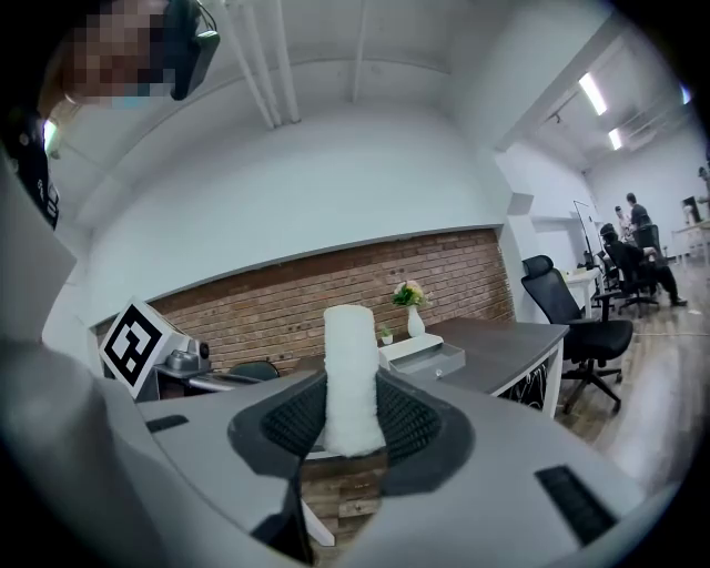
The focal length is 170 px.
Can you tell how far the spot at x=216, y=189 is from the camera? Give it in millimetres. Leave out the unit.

953

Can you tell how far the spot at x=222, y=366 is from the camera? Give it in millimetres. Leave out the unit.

955

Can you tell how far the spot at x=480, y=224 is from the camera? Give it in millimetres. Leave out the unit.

1133

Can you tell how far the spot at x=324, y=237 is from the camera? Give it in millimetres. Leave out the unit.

1005

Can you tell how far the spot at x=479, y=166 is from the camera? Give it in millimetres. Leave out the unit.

1188

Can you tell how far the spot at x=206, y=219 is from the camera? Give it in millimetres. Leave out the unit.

931

